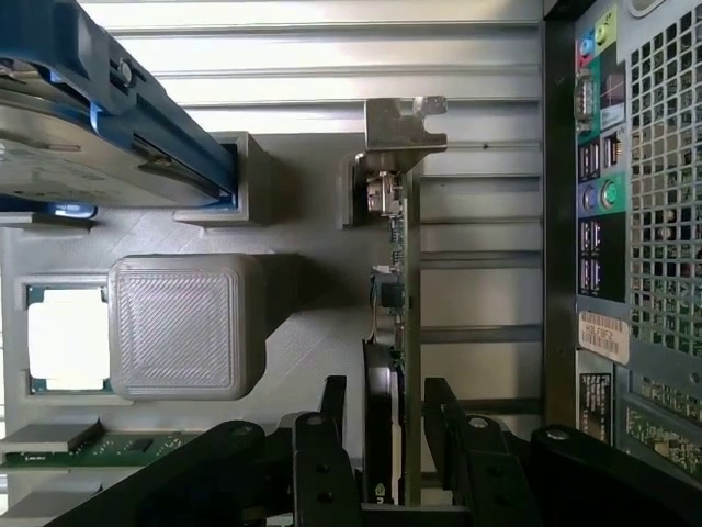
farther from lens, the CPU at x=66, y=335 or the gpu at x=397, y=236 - the CPU
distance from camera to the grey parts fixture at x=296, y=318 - 22 centimetres
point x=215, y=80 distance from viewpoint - 23 centimetres
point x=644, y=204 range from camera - 16 centimetres
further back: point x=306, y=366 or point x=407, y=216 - point x=306, y=366
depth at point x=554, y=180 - 21 centimetres
